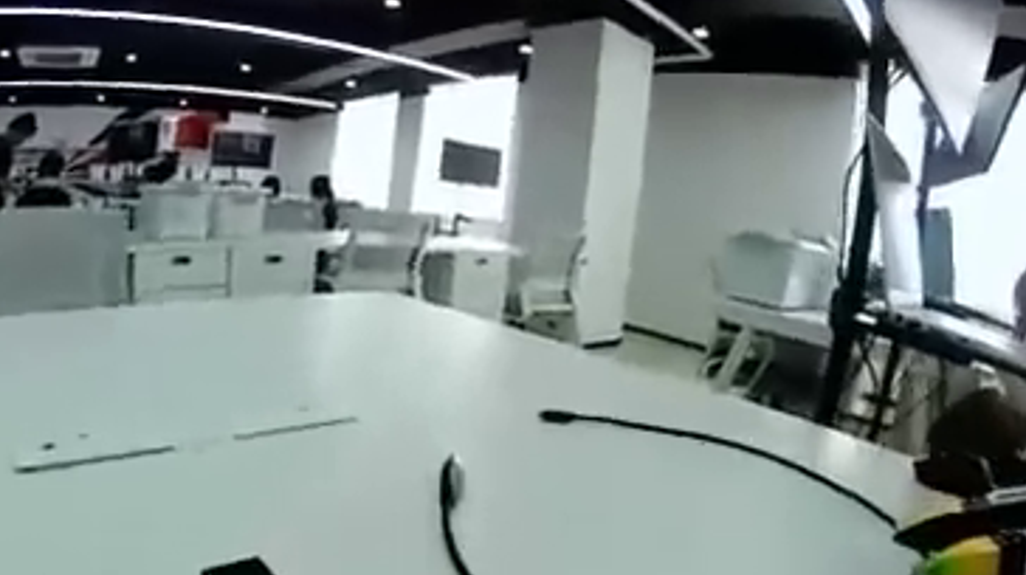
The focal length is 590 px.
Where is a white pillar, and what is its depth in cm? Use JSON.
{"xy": [582, 111], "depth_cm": 408.4}
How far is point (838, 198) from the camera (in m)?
3.865
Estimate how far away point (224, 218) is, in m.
2.566
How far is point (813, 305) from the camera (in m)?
2.227
